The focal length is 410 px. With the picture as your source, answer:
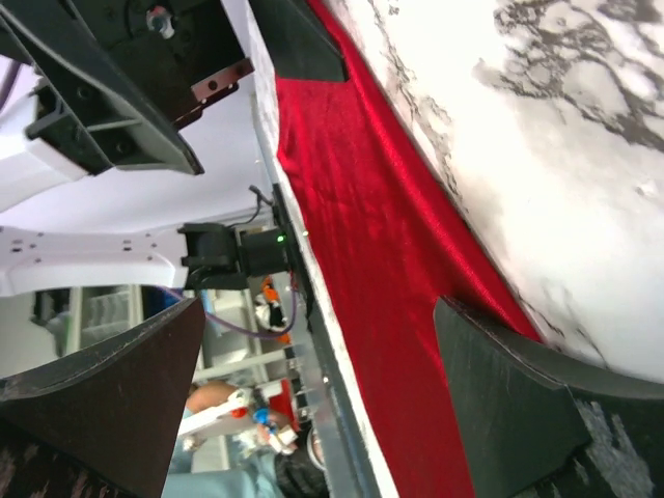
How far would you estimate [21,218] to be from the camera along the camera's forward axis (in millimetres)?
734

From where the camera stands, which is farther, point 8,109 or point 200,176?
point 200,176

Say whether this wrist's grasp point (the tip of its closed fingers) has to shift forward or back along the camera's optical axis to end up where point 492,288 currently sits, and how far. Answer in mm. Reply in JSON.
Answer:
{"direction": "back", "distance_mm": 33}

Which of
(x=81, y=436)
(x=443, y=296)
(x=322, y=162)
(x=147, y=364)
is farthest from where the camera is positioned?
(x=322, y=162)

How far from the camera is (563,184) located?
0.086 m

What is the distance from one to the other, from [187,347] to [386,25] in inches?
5.25

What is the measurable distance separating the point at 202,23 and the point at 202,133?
0.518m

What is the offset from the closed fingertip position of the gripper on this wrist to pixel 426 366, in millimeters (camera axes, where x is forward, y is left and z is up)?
(34, -47, -32)

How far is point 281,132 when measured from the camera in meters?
0.442

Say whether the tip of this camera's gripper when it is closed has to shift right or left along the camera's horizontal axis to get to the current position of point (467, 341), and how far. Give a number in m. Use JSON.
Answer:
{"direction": "right", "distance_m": 0.043}

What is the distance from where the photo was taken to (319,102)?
0.262 m

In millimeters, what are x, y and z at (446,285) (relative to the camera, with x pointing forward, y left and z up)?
(145, -40, -12)

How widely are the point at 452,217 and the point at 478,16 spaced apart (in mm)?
57

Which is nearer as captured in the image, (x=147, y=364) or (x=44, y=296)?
(x=147, y=364)

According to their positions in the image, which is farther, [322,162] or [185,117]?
[322,162]

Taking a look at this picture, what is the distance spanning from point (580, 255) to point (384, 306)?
0.144 metres

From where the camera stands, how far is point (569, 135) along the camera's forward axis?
82 millimetres

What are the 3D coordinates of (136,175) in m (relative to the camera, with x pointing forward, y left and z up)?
(0.743, 0.364, 0.138)

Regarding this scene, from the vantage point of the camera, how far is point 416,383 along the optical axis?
0.202m

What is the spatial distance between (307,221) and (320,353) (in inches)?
8.02

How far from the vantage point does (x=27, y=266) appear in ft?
1.379

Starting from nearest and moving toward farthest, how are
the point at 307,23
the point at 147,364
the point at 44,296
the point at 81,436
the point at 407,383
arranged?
the point at 81,436, the point at 147,364, the point at 307,23, the point at 407,383, the point at 44,296

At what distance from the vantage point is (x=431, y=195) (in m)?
0.139

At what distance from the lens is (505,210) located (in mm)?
107

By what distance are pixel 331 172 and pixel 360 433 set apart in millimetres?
269

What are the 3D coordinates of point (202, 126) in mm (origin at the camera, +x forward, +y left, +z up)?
(711, 231, 219)

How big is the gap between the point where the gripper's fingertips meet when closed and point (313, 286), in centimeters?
33.7
